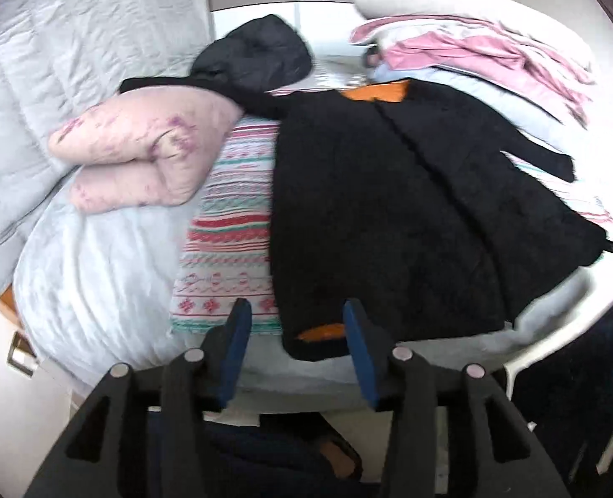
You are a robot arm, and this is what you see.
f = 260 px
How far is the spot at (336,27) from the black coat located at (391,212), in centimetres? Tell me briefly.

~201.3cm

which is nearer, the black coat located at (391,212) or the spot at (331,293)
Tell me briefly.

The spot at (331,293) is closer.

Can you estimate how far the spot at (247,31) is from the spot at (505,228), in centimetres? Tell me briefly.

About 92.9cm apart.

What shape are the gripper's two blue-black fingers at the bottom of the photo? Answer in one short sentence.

They are long, narrow and slanted.

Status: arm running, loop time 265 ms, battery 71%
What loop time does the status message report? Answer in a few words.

265 ms

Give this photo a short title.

Black coat spread out for folding

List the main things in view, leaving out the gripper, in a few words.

black coat, folded pink bedding, patterned cloth, black bundle

